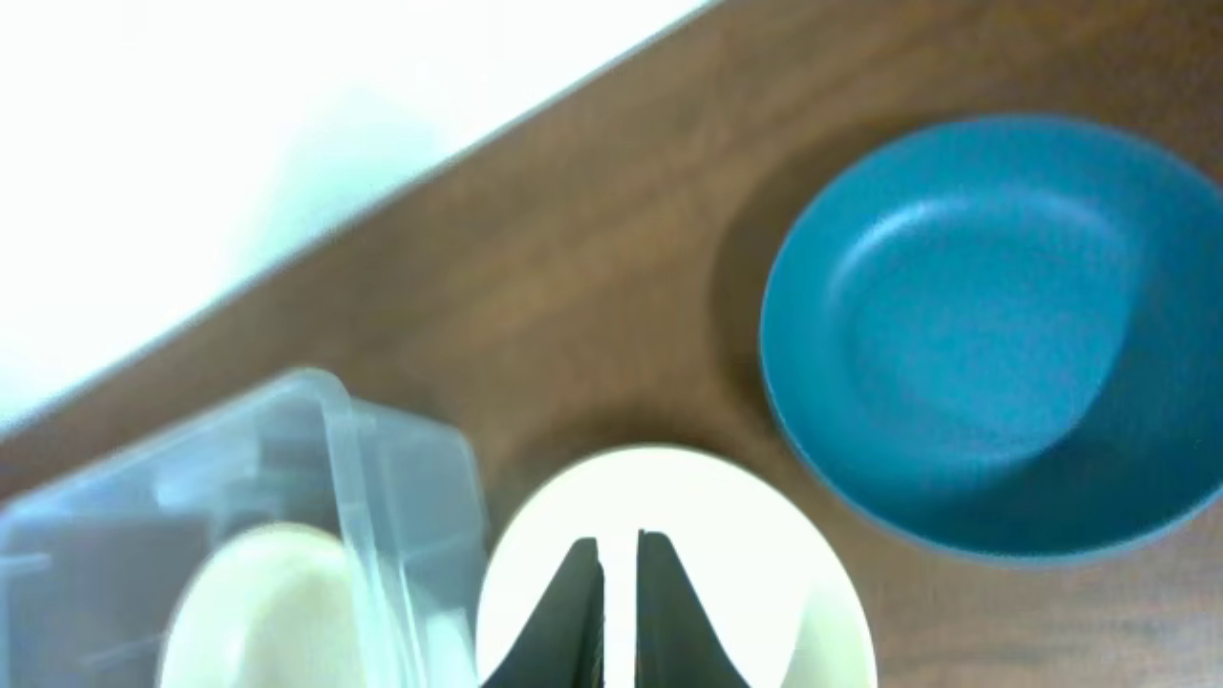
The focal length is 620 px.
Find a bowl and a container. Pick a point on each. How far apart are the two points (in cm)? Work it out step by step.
Bowl: pixel (990, 316), depth ≈ 31.9 cm
Container: pixel (253, 478), depth ≈ 40.3 cm
Gap across the image ≈ 44.2 cm
Depth gap = 40.3 - 31.9 = 8.4 cm
Straight-line distance = sqrt(gap across the image^2 + depth gap^2) = sqrt(44.2^2 + 8.4^2) = 45.0 cm
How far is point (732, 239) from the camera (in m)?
0.376
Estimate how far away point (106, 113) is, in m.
0.346
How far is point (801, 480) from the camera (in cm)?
33.8
